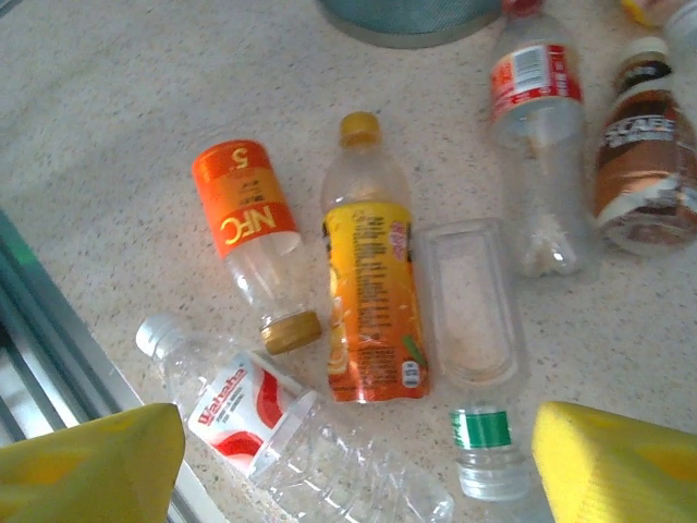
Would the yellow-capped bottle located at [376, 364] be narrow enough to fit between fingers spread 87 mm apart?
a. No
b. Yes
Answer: b
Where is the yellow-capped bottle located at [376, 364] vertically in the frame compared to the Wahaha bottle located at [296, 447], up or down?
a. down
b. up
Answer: b
